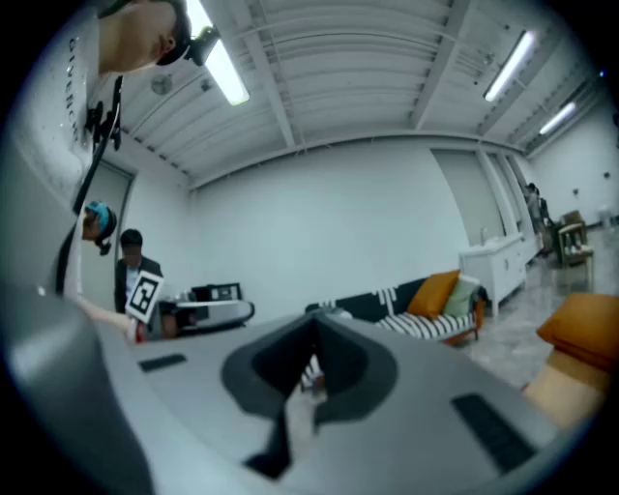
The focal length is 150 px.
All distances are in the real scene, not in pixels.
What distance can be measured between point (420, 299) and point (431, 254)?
727 mm

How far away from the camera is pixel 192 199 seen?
6.707ft

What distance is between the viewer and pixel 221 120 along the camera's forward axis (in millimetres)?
1264

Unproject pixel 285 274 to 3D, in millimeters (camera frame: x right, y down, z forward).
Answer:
(-335, 374, 1709)

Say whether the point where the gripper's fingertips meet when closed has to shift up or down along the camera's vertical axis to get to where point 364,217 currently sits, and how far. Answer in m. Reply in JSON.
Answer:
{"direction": "up", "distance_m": 0.370}

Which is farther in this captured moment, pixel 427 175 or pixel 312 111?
pixel 427 175

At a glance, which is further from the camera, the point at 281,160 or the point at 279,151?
the point at 281,160

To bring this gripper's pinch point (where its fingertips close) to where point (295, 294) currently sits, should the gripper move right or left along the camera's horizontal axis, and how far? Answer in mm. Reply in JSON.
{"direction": "left", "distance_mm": 207}

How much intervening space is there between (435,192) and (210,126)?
310.0cm

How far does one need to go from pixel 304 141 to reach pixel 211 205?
1.75 meters

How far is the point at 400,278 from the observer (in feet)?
4.98

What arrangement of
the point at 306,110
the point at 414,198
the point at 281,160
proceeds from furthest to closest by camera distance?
the point at 281,160
the point at 414,198
the point at 306,110

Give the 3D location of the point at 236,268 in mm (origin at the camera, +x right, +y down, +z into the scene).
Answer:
(-1038, 340, 1808)

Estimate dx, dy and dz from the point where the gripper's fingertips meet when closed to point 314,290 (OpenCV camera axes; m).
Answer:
(0.020, 0.495, 1.524)

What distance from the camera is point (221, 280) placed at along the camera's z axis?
181.0 centimetres

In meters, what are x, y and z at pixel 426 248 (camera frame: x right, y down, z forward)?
(1.382, 0.073, 1.532)

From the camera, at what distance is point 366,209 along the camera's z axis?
1.72 meters

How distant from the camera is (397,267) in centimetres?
155.0

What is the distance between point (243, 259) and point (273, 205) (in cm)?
83.0

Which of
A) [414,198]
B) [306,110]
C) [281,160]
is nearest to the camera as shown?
[306,110]

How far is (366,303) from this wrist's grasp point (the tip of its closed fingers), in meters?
1.57

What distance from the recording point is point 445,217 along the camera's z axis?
155.4cm

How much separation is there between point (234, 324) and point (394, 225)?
185.5cm

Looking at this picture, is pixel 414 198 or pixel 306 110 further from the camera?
pixel 414 198

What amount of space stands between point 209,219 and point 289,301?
177.4 cm

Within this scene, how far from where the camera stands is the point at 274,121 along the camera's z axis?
1503mm

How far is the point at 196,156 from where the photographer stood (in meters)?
1.63
